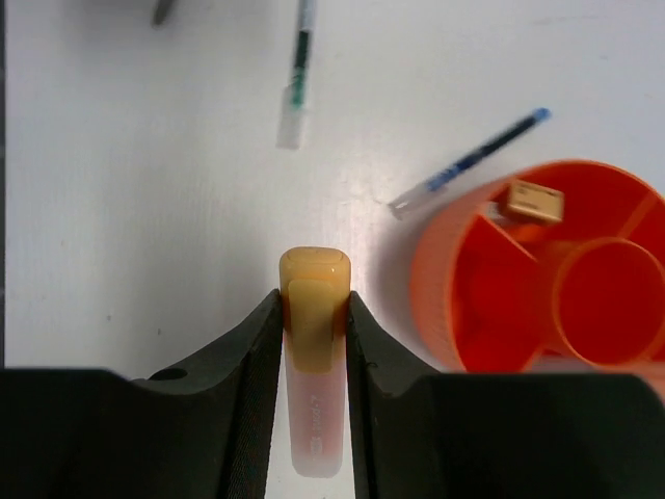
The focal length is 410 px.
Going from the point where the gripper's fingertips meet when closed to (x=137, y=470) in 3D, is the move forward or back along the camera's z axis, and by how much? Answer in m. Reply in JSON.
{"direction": "back", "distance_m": 0.106}

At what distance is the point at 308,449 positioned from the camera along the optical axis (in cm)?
17.6

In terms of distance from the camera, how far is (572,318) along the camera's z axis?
0.227m

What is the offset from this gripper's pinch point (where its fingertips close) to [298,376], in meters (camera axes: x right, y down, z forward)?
(-0.006, 0.029, 0.002)

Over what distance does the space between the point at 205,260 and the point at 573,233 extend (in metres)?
0.243

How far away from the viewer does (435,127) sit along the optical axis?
306mm

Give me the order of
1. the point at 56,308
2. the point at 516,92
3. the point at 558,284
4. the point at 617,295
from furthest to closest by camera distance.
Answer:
1. the point at 516,92
2. the point at 56,308
3. the point at 617,295
4. the point at 558,284

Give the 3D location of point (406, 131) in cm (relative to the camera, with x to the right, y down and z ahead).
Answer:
(5.5, -9.3, 30.3)

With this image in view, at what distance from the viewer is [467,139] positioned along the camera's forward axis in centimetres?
30.8

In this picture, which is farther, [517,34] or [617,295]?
[517,34]

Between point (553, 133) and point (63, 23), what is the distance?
0.366 meters

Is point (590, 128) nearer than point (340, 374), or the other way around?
point (340, 374)

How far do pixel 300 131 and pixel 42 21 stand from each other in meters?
0.191

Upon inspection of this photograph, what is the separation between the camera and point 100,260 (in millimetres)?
280

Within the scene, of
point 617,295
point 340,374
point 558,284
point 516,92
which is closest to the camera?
point 340,374

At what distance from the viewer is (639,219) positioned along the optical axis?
225mm

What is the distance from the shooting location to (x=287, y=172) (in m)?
0.294

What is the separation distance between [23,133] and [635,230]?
396mm

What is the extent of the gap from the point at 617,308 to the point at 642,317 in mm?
12

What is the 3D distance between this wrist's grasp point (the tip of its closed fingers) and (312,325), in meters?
0.013

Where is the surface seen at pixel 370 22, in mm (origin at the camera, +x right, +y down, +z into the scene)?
(28, -174, 300)

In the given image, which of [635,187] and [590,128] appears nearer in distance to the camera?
[635,187]

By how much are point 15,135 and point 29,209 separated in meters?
0.051

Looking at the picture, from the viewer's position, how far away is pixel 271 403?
0.113 metres

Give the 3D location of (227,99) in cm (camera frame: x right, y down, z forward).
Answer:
(-7.6, -11.2, 28.9)

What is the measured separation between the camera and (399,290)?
0.993 ft

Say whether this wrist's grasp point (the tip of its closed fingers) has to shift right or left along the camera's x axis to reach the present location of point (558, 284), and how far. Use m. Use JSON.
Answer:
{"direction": "right", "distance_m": 0.110}
